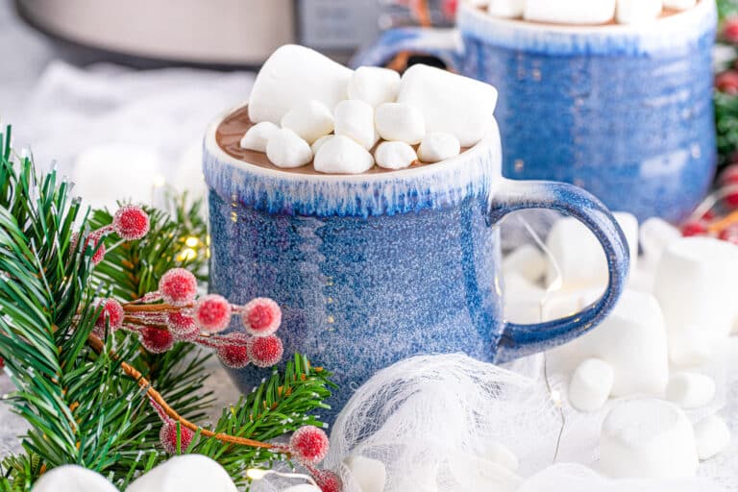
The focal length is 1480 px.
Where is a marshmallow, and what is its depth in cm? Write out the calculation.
Pixel: (621, 343)
Endpoints: (543, 312), (668, 361)
Size in the image = √((668 − 543)² + (361 − 312)²) = 134 px
Actual size ≈ 4.3 cm
Depth = focal length × actual size ÷ size in the image = 1480 × 4.3 ÷ 134 = 47.5 cm
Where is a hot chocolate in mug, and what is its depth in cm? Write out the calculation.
Pixel: (385, 258)
Endpoints: (212, 241), (625, 279)
Size in the image = √((625 − 212)² + (279 − 241)²) = 415 px
Actual size ≈ 11.9 cm
Depth = focal length × actual size ÷ size in the image = 1480 × 11.9 ÷ 415 = 42.4 cm
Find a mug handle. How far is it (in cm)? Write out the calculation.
Pixel: (602, 232)
Endpoints: (558, 343), (566, 184)
Size in the image = √((566 − 558)² + (343 − 184)²) = 159 px
Actual size ≈ 4.7 cm
Depth = focal length × actual size ÷ size in the image = 1480 × 4.7 ÷ 159 = 43.7 cm
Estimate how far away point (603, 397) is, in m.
0.47
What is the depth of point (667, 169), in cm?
55.3
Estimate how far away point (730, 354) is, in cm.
48.9
